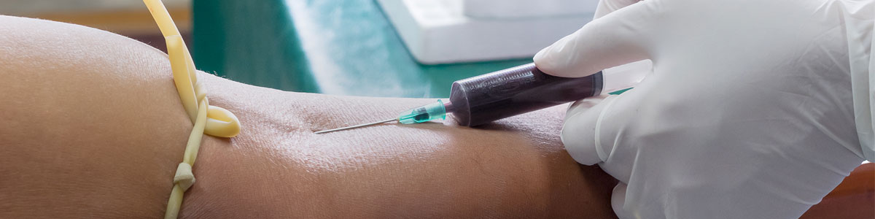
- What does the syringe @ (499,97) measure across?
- About 0.015 m.
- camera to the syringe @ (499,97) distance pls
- I'd say 0.319 m.
